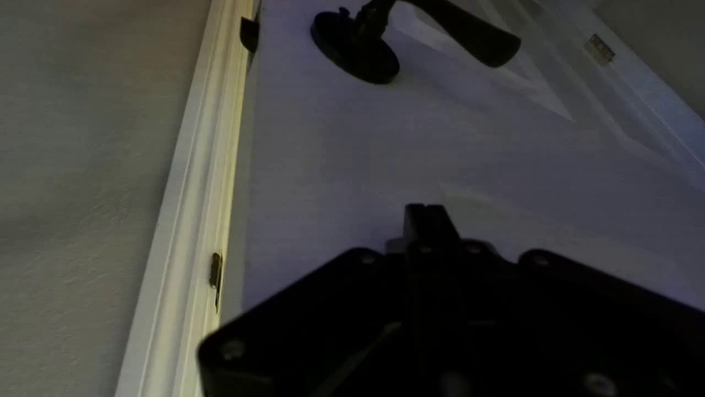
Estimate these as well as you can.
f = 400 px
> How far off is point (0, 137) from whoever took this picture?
0.485 m
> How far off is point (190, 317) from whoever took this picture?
0.402 m
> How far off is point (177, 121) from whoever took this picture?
0.570 m
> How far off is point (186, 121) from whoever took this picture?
0.559 m
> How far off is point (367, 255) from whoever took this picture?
0.120 m
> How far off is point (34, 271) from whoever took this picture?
0.407 m
